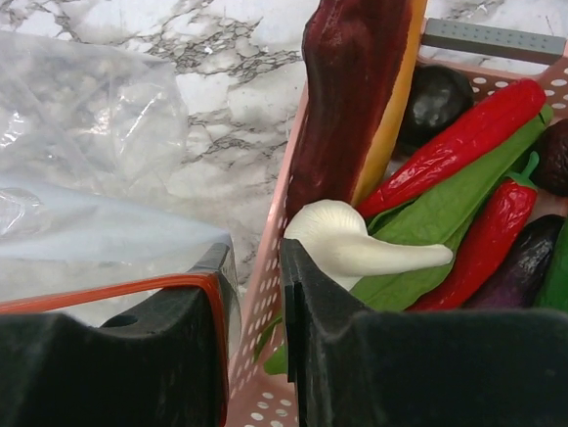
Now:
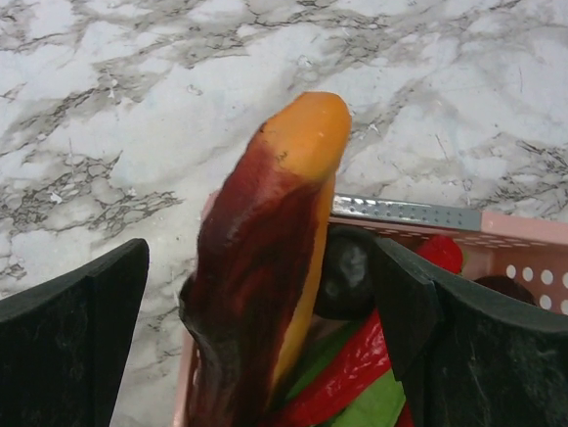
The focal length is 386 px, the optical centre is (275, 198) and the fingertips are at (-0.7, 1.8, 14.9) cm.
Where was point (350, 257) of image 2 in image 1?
[437, 84]
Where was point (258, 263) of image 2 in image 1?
[363, 17]
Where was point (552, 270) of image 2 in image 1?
out of view
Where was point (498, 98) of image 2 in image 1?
out of view
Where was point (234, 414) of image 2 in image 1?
[324, 178]
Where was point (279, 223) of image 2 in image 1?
out of view
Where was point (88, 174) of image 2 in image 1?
[234, 34]
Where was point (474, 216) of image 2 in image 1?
[558, 44]
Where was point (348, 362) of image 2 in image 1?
[422, 156]
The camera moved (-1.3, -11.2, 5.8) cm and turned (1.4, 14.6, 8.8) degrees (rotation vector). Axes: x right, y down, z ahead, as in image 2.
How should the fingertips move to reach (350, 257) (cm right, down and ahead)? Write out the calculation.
Match in image 1: (437, 84)
Lens distortion: small
Without the rotation = (437, 84) rotated by (-1.4, -14.6, -8.8) degrees = (313, 87)
Disparity in y = 87 - 257 = -170 px
Pixels from centre = 87 - 198 = -111 px
Depth = (focal length * move down - pixels from centre * move ahead) / disparity = (386 * (-11.2) - (-111) * 5.8) / (-170) = (-4323.2 - (-643.8)) / (-170) = -3679.4 / (-170) = 21.6 cm
Right of the camera = (x - centre x) * depth / focal length = (350 - 275) * 21.6 / 386 = 4.2 cm
Down from the camera = (y - centre y) * depth / focal length = (257 - 198) * 21.6 / 386 = 3.3 cm
From the fingertips = (right, down, depth) - fingertips = (4.2, 3.3, 21.6) - (-0.7, 1.8, 14.9) = (4.9, 1.5, 6.7) cm
Between the fingers? no
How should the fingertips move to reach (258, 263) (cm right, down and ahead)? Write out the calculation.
Match in image 1: (363, 17)
Lens distortion: small
Without the rotation = (363, 17) rotated by (-1.4, -14.6, -8.8) degrees = (236, 28)
Disparity in y = 28 - 263 = -235 px
Pixels from centre = 28 - 198 = -170 px
Depth = (focal length * move down - pixels from centre * move ahead) / disparity = (386 * (-11.2) - (-170) * 5.8) / (-235) = (-4323.2 - (-986)) / (-235) = -3337.2 / (-235) = 14.2 cm
Right of the camera = (x - centre x) * depth / focal length = (258 - 275) * 14.2 / 386 = -0.6 cm
Down from the camera = (y - centre y) * depth / focal length = (263 - 198) * 14.2 / 386 = 2.4 cm
From the fingertips = (right, down, depth) - fingertips = (-0.6, 2.4, 14.2) - (-0.7, 1.8, 14.9) = (0.1, 0.6, -0.7) cm
Between the fingers? yes
